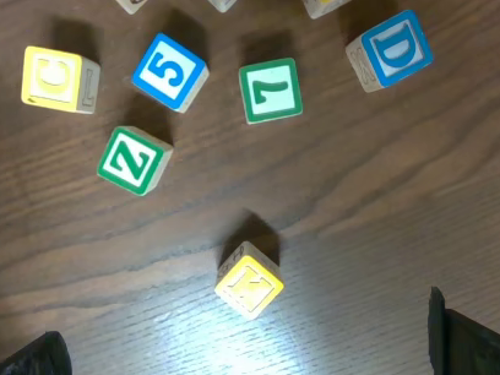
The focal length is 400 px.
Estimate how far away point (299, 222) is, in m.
0.259
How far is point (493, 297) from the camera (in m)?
0.268
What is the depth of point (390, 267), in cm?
26.5
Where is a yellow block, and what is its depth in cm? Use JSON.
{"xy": [248, 289], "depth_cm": 23.4}
